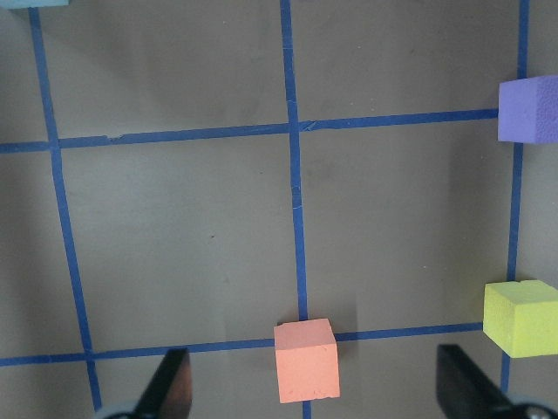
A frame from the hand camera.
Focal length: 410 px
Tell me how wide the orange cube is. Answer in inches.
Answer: 2.4 in
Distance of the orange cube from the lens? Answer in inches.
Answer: 16.0 in
